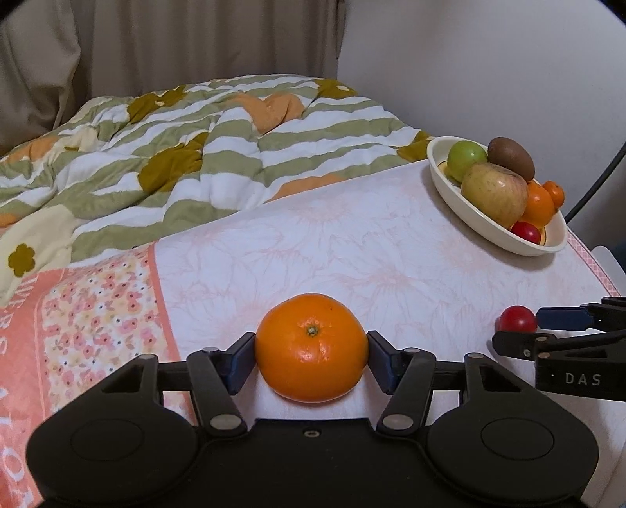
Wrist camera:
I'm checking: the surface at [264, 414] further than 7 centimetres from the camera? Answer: Yes
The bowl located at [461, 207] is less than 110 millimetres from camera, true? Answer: No
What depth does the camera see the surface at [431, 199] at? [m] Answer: Roughly 0.28 metres from the viewpoint.
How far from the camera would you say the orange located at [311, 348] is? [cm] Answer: It's roughly 13 centimetres from the lens.
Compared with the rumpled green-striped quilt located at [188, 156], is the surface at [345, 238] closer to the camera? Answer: Yes
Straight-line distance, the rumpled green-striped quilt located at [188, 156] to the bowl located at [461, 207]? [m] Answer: The distance is about 0.52 metres.
